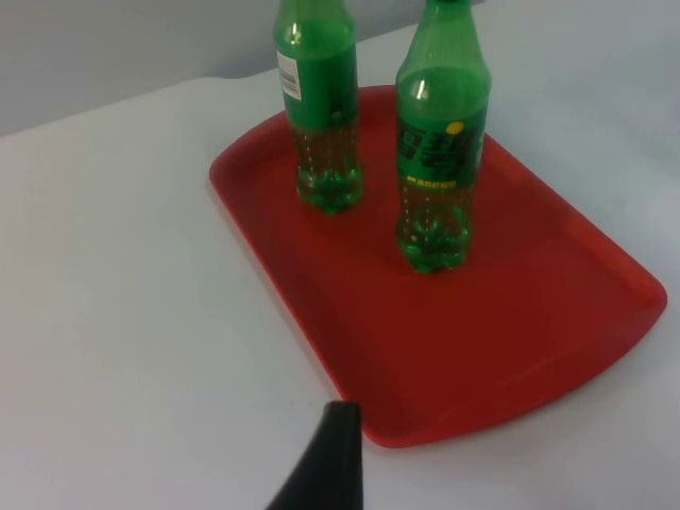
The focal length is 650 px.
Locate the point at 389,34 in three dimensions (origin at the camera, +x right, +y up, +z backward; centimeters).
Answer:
(5.6, 28.7, -80.9)

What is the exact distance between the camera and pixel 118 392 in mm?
476

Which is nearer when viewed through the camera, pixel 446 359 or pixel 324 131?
pixel 446 359

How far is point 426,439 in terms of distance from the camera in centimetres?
42.5

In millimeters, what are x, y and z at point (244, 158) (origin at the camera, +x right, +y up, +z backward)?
(-96, 105, -633)

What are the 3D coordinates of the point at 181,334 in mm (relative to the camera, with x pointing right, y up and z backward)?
(-127, -53, -509)

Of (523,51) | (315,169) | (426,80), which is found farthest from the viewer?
(523,51)

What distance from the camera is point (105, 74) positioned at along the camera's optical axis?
2.297 feet

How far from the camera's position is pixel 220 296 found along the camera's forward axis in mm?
533

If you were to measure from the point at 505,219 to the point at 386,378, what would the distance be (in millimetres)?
196

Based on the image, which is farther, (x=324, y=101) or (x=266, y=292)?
(x=266, y=292)

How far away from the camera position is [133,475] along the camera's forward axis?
0.43 m

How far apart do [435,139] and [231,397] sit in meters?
0.23

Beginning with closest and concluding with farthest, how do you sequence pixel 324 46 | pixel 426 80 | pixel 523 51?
pixel 426 80 → pixel 324 46 → pixel 523 51

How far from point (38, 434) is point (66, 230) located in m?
0.21

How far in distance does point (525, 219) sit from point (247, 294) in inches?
9.84

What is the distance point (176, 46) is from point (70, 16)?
0.367 feet

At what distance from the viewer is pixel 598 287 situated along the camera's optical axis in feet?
1.70

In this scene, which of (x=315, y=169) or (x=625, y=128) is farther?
(x=625, y=128)

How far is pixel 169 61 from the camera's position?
0.72 meters

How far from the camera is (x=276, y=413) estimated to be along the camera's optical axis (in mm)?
457

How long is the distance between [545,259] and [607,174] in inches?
5.22

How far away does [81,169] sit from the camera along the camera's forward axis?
0.65m
